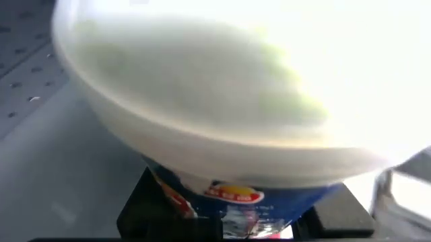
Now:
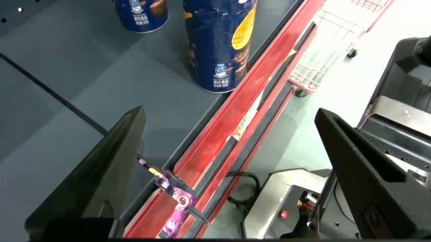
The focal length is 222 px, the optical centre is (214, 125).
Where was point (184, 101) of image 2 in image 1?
out of view
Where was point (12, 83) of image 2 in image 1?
out of view
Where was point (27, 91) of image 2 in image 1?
out of view
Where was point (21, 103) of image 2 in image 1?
out of view
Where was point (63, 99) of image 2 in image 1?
out of view
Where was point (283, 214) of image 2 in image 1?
out of view
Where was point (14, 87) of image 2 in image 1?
out of view
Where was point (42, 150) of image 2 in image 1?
out of view
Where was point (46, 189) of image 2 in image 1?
out of view
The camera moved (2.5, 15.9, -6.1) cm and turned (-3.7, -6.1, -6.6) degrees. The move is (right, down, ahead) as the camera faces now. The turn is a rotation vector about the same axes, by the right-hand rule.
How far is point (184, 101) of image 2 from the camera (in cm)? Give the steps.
Match in image 1: out of view, so can't triangulate
Depth by eye: about 25.4 cm
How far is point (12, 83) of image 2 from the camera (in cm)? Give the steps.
Match in image 1: out of view, so can't triangulate
Depth by eye: about 26.4 cm
